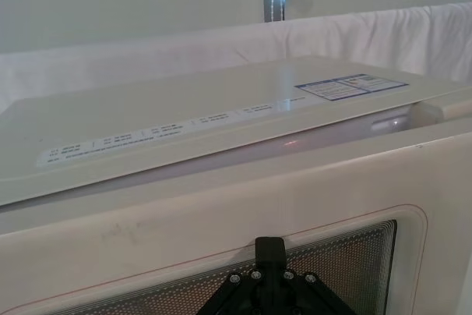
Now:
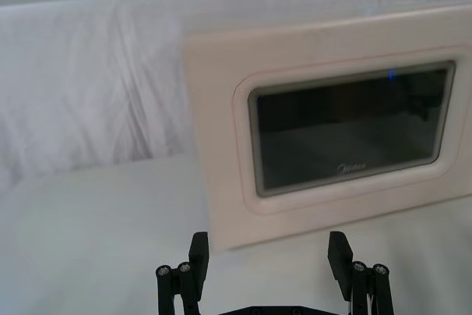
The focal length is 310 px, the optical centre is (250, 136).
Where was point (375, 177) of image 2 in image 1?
out of view
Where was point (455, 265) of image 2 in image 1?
out of view
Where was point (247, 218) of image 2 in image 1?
out of view
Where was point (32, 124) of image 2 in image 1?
out of view
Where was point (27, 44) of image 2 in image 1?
out of view
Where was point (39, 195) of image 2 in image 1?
out of view
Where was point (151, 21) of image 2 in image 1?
out of view
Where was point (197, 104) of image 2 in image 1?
out of view
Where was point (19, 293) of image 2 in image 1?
out of view
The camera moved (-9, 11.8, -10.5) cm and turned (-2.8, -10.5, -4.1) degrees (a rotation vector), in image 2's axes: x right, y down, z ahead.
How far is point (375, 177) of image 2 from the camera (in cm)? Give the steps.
Same point in image 1: out of view, so can't triangulate
Estimated depth ≈ 36.8 cm
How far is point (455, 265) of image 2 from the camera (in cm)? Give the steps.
Same point in image 1: out of view, so can't triangulate
Estimated depth ≈ 32.5 cm
